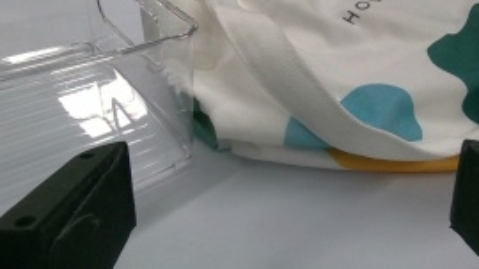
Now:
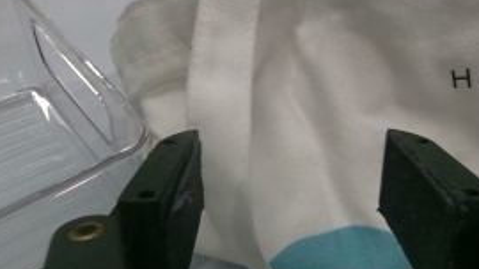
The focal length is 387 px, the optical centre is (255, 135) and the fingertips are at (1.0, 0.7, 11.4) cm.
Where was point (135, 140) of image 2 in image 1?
[185, 30]
